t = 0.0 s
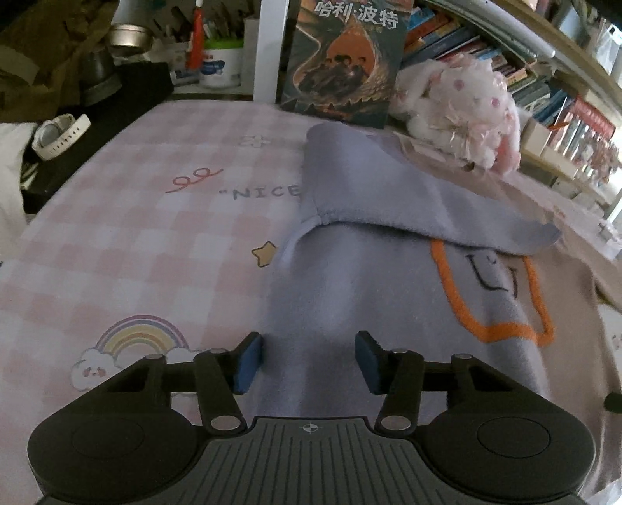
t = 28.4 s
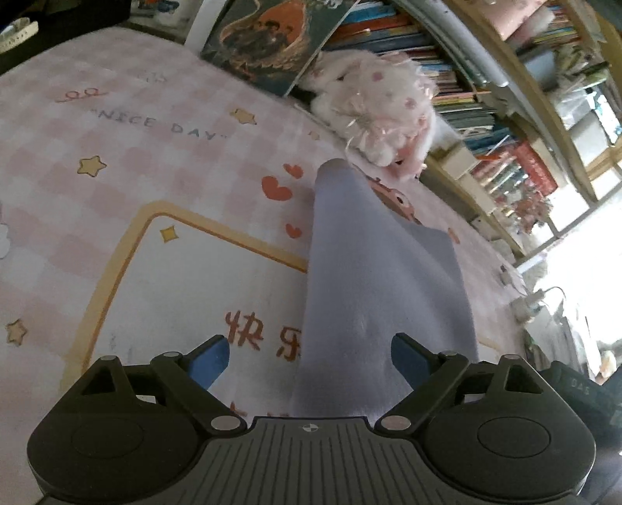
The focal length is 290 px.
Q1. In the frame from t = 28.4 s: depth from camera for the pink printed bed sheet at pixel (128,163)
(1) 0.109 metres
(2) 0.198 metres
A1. 2

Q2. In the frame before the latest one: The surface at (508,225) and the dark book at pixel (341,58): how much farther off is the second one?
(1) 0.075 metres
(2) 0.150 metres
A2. 1

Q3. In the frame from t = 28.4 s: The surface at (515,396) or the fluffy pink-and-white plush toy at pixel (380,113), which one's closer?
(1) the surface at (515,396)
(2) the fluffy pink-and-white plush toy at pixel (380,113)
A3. 1

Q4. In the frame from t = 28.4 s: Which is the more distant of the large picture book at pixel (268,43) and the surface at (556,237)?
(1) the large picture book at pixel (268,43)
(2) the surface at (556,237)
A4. 2

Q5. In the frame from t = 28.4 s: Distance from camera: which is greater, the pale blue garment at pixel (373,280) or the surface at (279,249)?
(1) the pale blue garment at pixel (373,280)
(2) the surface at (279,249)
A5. 2

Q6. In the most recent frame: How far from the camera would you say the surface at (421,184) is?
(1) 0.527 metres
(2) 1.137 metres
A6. 1

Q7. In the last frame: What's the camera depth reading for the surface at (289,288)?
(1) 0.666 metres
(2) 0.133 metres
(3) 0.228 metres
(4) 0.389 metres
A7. 3

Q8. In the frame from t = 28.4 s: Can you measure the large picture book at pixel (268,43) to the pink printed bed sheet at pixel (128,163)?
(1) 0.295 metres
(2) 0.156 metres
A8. 1

